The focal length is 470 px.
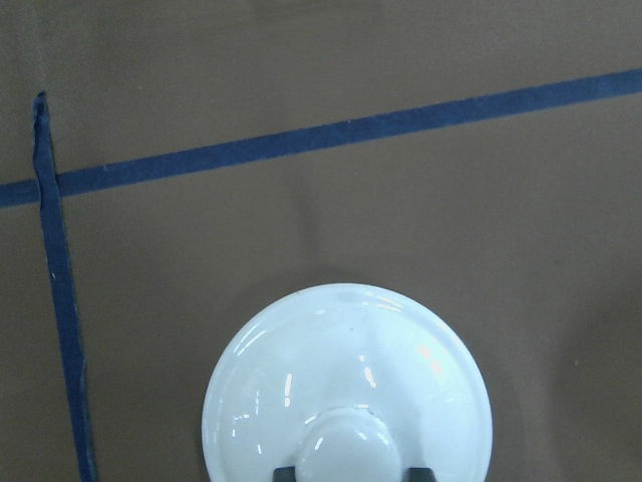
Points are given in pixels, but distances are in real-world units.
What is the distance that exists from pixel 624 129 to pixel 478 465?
0.146 metres

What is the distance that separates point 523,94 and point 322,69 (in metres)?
0.083

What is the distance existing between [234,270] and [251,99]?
71 mm

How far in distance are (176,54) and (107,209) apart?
7.0 centimetres

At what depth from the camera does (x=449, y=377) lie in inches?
7.01

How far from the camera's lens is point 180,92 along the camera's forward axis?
19.3 centimetres

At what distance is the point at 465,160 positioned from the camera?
0.190 m

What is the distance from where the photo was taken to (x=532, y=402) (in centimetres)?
18.6

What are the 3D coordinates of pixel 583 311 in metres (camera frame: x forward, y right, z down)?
(0.187, 0.105, 0.027)

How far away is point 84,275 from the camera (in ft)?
0.628

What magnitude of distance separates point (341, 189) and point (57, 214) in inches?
4.62

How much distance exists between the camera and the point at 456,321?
0.188 meters

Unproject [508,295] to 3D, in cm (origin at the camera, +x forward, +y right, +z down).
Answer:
(18.8, 7.5, 2.1)

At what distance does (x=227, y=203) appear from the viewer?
191mm

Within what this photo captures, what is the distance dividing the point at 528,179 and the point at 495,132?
0.023m

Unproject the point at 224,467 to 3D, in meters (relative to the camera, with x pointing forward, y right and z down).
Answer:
(0.176, -0.037, 0.085)

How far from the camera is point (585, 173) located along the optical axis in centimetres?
18.9

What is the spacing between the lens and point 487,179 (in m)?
0.189
